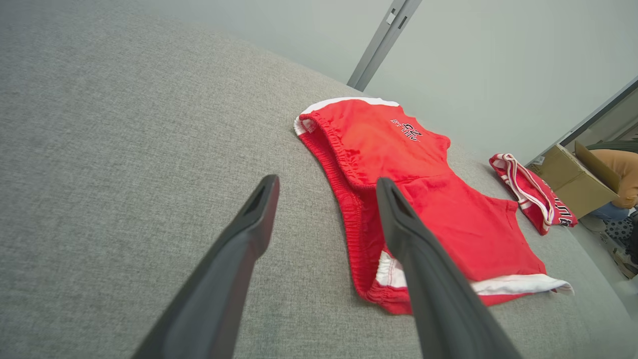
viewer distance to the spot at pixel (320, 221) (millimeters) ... 198
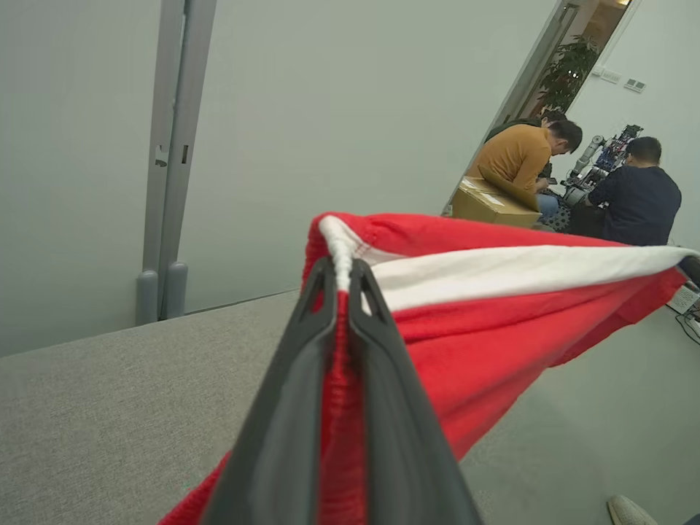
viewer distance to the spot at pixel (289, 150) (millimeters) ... 680
